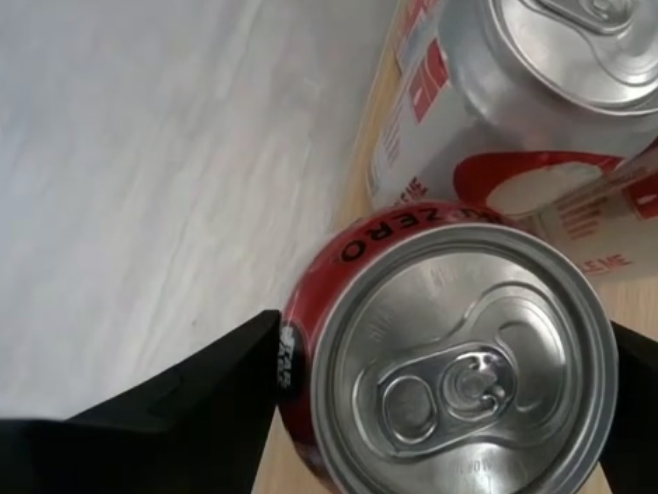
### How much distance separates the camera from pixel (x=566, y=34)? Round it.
10 centimetres

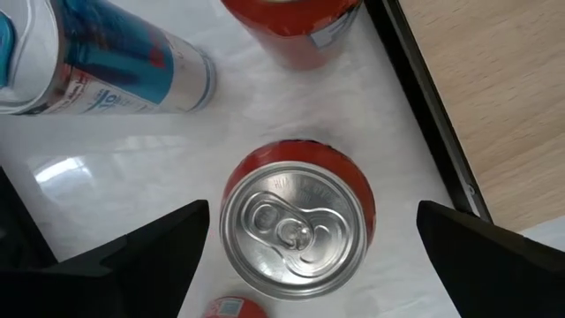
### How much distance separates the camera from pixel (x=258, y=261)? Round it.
11 centimetres

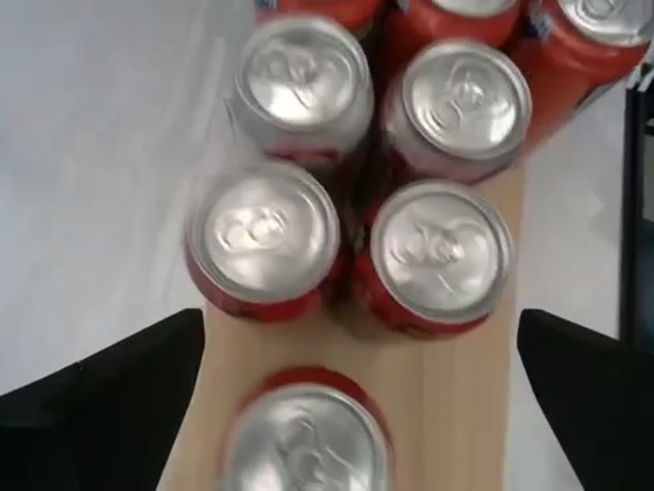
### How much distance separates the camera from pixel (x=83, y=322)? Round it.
31 centimetres

